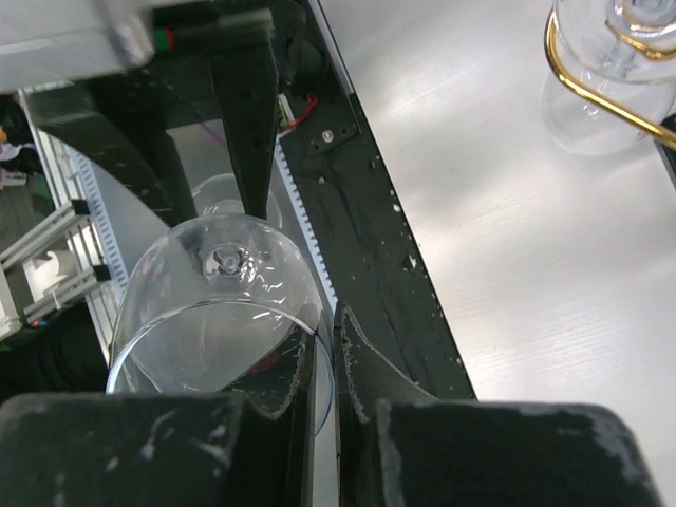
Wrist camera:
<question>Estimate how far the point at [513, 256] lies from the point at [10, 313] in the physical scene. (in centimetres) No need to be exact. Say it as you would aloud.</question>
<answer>eighty-eight centimetres</answer>
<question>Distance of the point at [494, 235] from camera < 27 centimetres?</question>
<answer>no</answer>
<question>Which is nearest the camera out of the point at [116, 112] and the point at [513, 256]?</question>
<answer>the point at [116, 112]</answer>
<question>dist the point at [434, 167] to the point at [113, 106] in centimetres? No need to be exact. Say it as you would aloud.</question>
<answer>thirty-six centimetres</answer>
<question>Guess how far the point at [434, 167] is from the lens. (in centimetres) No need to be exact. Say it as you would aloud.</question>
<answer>forty-five centimetres</answer>
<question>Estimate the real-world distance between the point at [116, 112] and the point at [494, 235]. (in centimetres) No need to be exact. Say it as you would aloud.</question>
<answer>thirty-seven centimetres</answer>
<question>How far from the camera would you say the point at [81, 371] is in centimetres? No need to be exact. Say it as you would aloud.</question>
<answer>seventy-nine centimetres</answer>
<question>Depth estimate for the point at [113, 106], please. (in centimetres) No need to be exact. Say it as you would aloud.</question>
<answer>fourteen centimetres</answer>
